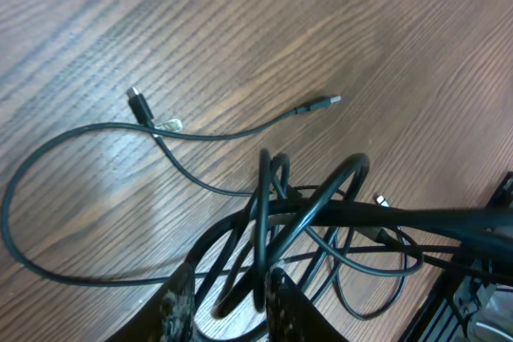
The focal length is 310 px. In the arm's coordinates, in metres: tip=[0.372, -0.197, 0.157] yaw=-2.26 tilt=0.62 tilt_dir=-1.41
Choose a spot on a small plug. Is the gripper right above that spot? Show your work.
Small plug: pixel (138, 104)
Going straight down, the gripper lands at: (146, 211)
Error right in the picture ≈ -0.007 m
Error up in the picture ≈ 0.084 m
Picture right, in the arm's axes = (cos(yaw), sin(yaw)) = (cos(-2.26), sin(-2.26)) = (-0.636, -0.772)
Picture up, in the arm's axes = (-sin(yaw), cos(yaw)) = (0.772, -0.636)
Move = error right × picture right + error up × picture up = -0.007 × (-0.636, -0.772) + 0.084 × (0.772, -0.636) = (0.069, -0.048) m
Target = tip + move = (0.372, -0.197) + (0.069, -0.048) = (0.441, -0.245) m
Distance to move = √(0.069² + (-0.048)²) = 0.084 m
Lined up (within 0.02 m)? 0.084 ≥ 0.02, so no
